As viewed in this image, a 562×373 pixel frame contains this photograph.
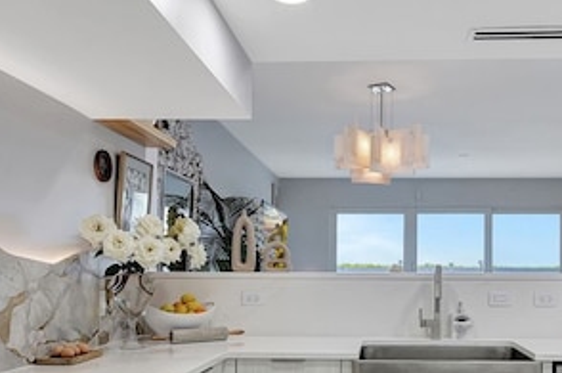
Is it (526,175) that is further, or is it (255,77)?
(526,175)

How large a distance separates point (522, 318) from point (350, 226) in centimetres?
663

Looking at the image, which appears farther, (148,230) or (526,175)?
(526,175)

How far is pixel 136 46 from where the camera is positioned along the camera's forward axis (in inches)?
72.0

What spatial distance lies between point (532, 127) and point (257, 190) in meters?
3.65

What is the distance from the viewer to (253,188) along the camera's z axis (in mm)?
7529

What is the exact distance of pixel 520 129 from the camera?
19.2ft

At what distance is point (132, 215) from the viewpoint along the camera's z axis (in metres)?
2.88

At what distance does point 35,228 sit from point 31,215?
0.05 meters

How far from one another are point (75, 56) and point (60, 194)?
2.07ft

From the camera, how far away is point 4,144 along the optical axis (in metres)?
2.03

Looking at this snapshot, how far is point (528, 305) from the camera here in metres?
2.68

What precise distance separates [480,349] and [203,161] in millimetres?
3192

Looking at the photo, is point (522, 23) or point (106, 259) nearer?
point (522, 23)

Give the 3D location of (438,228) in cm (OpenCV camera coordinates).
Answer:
(264, 70, 907)

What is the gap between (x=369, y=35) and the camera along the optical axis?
229 centimetres

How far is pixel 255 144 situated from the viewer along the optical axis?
6.99 metres

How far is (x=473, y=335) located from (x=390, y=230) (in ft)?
21.7

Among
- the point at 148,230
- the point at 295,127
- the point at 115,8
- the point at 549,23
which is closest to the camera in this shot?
the point at 115,8

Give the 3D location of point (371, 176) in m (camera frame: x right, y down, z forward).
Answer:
(0.82, -0.07, 4.95)

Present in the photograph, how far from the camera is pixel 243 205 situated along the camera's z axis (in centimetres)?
586

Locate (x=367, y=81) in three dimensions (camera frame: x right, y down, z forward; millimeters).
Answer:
(715, -817, 4574)

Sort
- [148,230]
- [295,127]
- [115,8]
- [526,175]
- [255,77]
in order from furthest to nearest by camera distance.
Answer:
[526,175] > [295,127] > [255,77] > [148,230] > [115,8]
